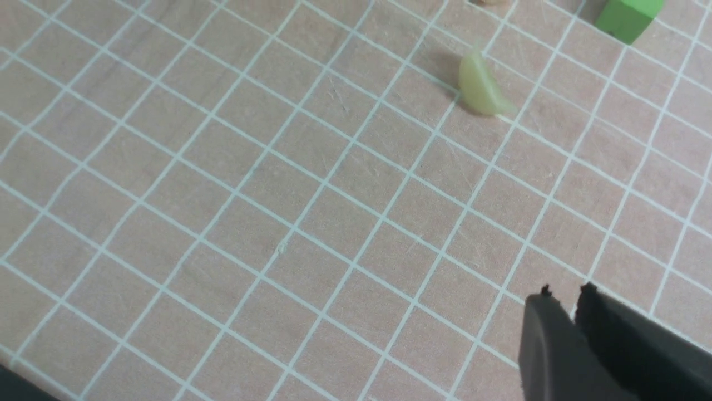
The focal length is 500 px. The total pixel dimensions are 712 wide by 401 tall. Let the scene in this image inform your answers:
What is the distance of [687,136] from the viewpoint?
0.41m

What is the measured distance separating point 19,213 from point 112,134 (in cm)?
8.0

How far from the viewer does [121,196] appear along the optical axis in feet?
1.15

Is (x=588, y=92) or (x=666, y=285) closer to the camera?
(x=666, y=285)

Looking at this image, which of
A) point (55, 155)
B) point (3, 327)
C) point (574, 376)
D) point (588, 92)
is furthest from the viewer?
point (588, 92)

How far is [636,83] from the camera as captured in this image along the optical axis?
16.42 inches

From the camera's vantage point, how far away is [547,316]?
0.10 metres

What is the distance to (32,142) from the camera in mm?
358

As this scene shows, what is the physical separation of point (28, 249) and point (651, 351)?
0.37 m

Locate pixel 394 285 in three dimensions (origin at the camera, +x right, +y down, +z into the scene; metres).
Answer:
(0.019, 0.052, 0.348)

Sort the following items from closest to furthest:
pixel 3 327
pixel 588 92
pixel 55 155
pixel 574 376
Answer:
pixel 574 376 → pixel 3 327 → pixel 55 155 → pixel 588 92

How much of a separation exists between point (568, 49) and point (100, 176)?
14.82 inches

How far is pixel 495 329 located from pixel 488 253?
2.09 inches

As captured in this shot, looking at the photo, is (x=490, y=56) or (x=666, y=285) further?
(x=490, y=56)

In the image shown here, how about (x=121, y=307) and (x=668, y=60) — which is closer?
(x=121, y=307)

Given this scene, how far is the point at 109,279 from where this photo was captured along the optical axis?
1.096ft

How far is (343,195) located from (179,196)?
115mm

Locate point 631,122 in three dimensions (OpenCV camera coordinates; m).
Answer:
(0.211, -0.070, 0.405)

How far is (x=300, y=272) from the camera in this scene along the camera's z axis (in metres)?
0.34

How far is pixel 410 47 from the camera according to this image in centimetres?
40.8

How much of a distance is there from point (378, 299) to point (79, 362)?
19.3cm

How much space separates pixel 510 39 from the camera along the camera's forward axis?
0.42 meters

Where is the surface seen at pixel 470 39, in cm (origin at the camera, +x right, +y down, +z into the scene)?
(8.5, -14.0, 41.4)
